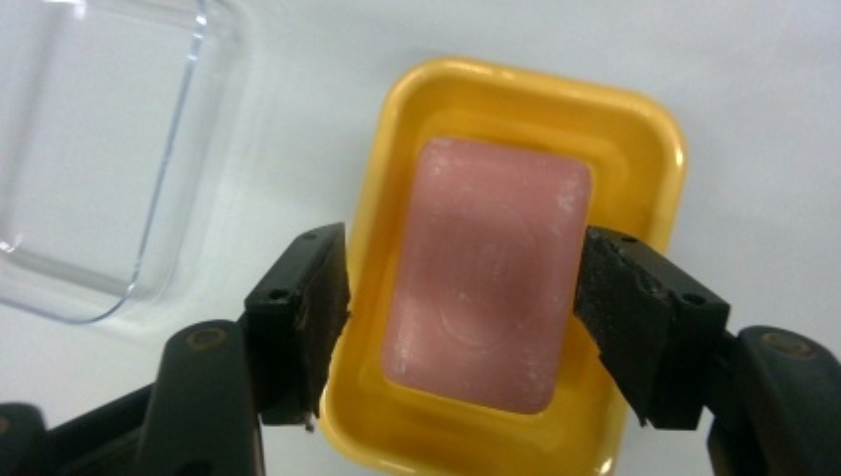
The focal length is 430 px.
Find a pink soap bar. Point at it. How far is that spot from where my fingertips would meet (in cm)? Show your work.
Where the fingertips would meet: pixel (453, 262), depth ≈ 11.2 cm
Pink soap bar: pixel (482, 294), depth ≈ 12.5 cm
Forward = object depth - fingertip depth = 12.5 - 11.2 = 1.3 cm
Right of the fingertips ≈ 0.9 cm
Down from the fingertips ≈ 1.0 cm
Total distance = √(forward² + right² + down²) = √(1.3² + 0.9² + 1.0²) = 1.9 cm
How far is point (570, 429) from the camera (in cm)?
13.4
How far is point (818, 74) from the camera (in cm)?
15.6
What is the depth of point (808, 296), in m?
0.155
